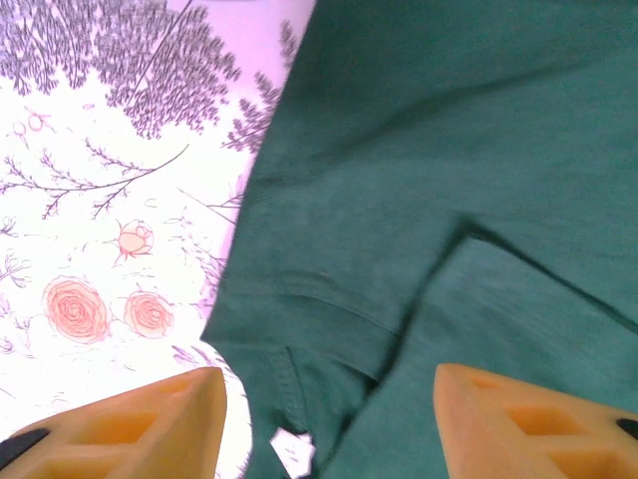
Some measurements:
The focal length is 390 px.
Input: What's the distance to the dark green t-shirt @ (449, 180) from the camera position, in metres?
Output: 0.155 m
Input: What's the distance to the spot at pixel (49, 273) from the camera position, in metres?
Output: 0.196 m
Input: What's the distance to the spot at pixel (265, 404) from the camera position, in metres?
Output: 0.196 m
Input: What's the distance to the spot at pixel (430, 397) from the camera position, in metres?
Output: 0.179 m
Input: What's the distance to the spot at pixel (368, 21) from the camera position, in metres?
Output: 0.143 m
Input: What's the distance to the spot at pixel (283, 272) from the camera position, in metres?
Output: 0.176 m
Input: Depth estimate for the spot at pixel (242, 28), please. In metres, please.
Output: 0.151 m
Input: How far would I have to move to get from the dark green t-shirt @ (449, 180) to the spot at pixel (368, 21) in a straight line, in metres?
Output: 0.067 m
